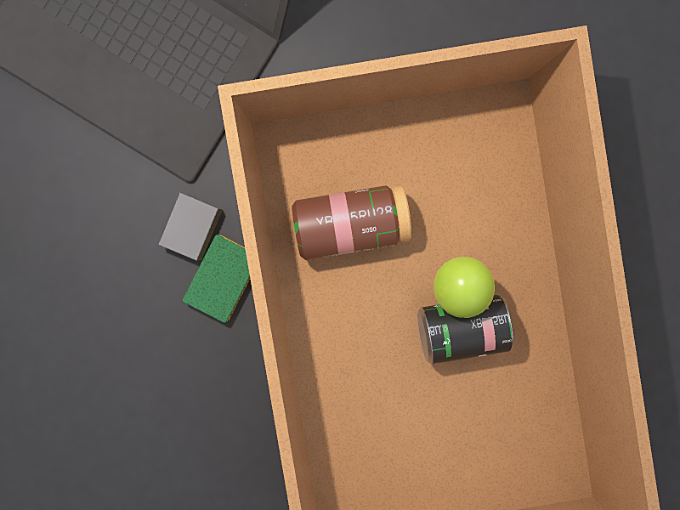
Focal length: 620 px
Question: What's the depth of the sponge seen at (219, 280) in this frame? In mm, please.
Answer: That's 814 mm.

Question: How far back from the lens is the block seen at (190, 227)? In mm, please.
Answer: Around 803 mm.

Question: How far away from the viewer does the jar seen at (351, 222) sit? In mm, please.
Answer: The camera is 758 mm from the jar seen at (351, 222).

